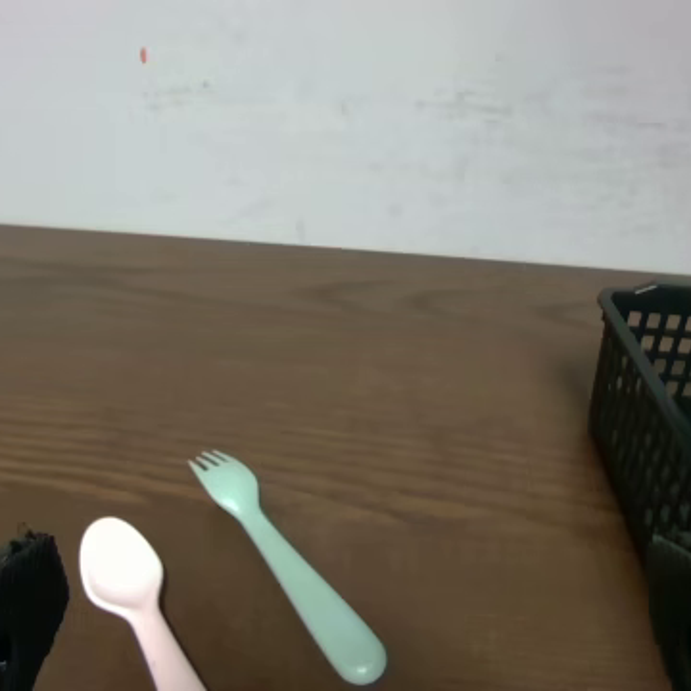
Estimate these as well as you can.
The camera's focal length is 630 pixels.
1. With the origin at the pale plastic fork @ (348, 642) and x increasing to the left in the image, is the white spoon @ (121, 567)'s x coordinate positive or negative?
Positive.
2. If you cut the photo in half but wanted to keep the white spoon @ (121, 567), which half would you throw away, left or right?
Right.
